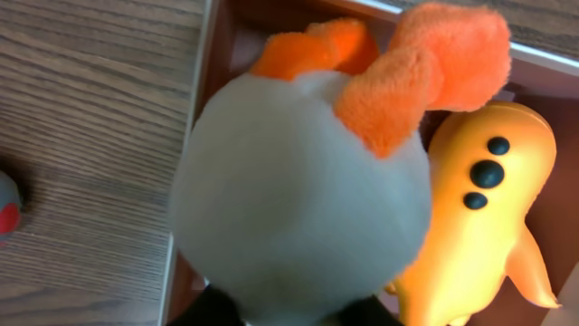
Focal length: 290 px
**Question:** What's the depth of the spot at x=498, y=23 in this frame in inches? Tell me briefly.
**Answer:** It's 2.8 inches away.

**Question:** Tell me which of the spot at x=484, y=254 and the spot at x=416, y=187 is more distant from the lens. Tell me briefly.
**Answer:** The spot at x=484, y=254 sits farther back.

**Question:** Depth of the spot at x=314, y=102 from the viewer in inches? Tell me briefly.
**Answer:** I'd estimate 2.8 inches.

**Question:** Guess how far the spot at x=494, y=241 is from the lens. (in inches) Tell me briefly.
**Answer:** That's 6.0 inches.

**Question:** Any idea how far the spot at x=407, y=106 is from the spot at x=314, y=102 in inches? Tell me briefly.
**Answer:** 0.8 inches

